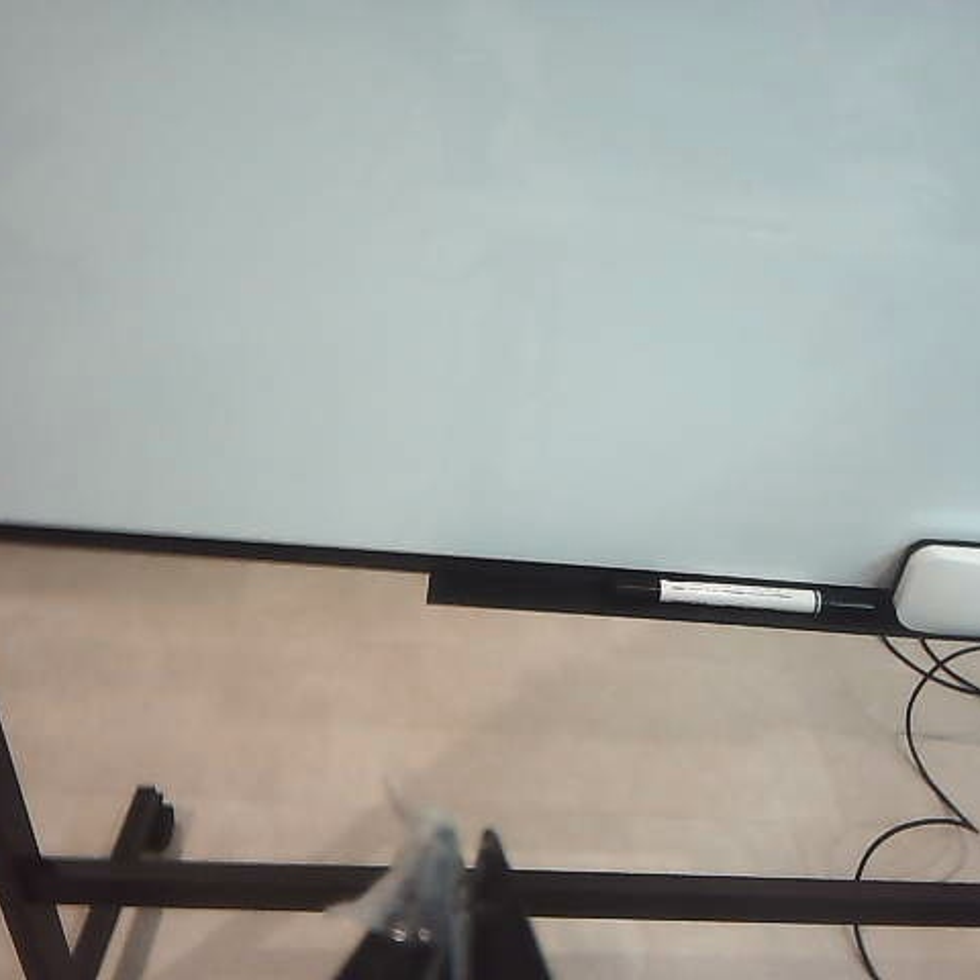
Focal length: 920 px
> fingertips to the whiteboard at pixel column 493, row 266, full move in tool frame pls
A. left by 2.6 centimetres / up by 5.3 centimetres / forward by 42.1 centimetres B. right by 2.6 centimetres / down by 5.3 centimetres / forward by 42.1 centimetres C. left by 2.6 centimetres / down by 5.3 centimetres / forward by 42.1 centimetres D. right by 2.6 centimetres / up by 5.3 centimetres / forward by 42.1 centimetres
C. left by 2.6 centimetres / down by 5.3 centimetres / forward by 42.1 centimetres
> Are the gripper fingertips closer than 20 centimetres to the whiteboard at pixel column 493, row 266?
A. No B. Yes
A. No
